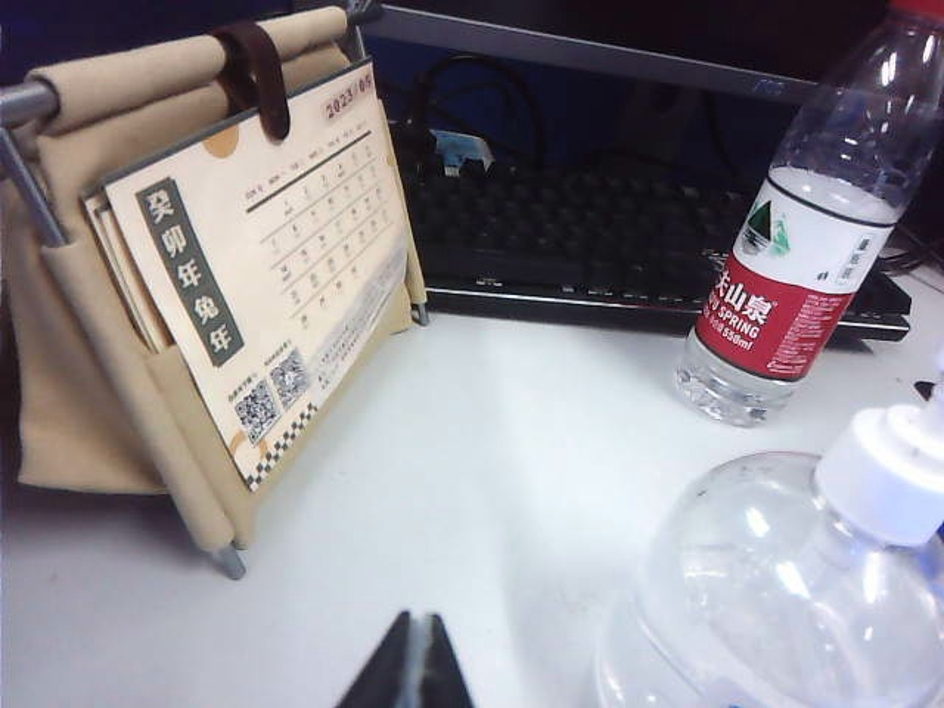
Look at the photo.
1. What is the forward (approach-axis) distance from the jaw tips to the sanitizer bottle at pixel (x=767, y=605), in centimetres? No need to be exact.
about 6 cm
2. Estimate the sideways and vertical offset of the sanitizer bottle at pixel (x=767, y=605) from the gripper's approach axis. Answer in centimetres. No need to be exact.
right 8 cm and down 6 cm
